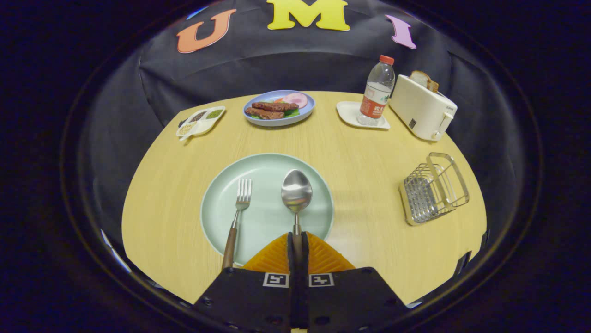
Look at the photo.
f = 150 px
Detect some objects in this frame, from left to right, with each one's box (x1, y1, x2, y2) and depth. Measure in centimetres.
white divided sauce dish: [176, 106, 226, 141]; 36.5 cm
light green plate: [201, 154, 334, 265]; 21.5 cm
fork with wooden handle: [222, 179, 252, 270]; 24.1 cm
blue oval plate: [243, 90, 315, 127]; 39.6 cm
brown grilled meat: [245, 107, 284, 120]; 35.0 cm
brown grilled meat: [252, 102, 299, 112]; 36.0 cm
white divided sauce dish: [336, 101, 391, 129]; 40.7 cm
plastic water bottle: [357, 55, 395, 126]; 23.4 cm

